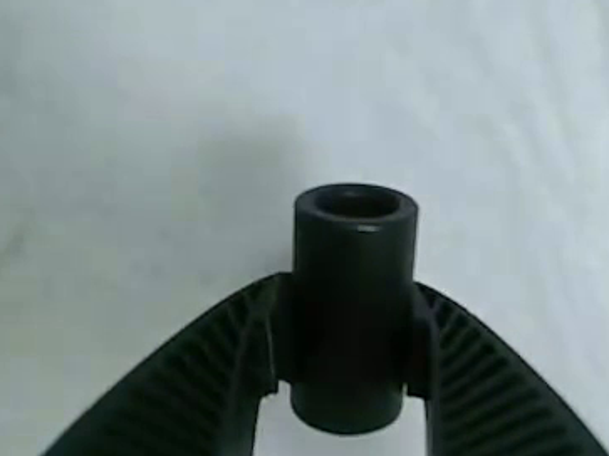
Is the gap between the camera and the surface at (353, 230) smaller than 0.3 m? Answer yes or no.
Yes
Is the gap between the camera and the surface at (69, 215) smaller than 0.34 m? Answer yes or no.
Yes
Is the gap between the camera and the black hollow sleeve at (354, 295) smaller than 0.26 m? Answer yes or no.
Yes
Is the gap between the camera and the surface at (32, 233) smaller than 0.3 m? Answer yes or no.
Yes
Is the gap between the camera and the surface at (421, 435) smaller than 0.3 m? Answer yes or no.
Yes
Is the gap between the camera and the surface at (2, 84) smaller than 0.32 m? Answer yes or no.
Yes
